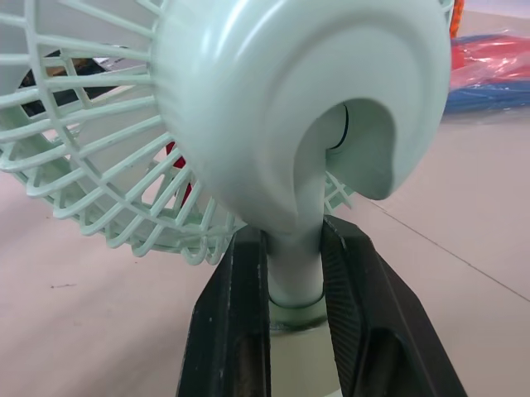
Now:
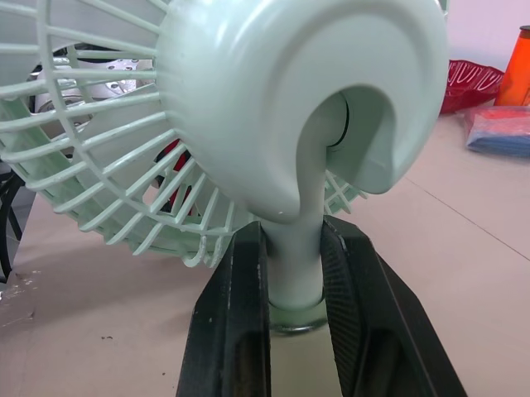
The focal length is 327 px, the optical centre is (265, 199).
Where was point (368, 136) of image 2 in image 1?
moved
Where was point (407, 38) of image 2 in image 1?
moved
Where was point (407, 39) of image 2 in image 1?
moved
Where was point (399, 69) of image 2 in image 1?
moved
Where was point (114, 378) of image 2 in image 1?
out of view
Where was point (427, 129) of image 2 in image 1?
moved
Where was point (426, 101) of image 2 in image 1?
moved
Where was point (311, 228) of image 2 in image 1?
moved
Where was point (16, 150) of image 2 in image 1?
moved
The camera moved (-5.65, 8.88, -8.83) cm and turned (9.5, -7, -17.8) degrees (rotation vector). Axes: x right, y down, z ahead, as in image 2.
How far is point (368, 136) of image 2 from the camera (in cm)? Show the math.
In image 1: it moved, so can't triangulate
Estimated depth ≈ 6.7 cm
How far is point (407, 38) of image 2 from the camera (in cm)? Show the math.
In image 1: it moved, so can't triangulate
Estimated depth ≈ 5.6 cm
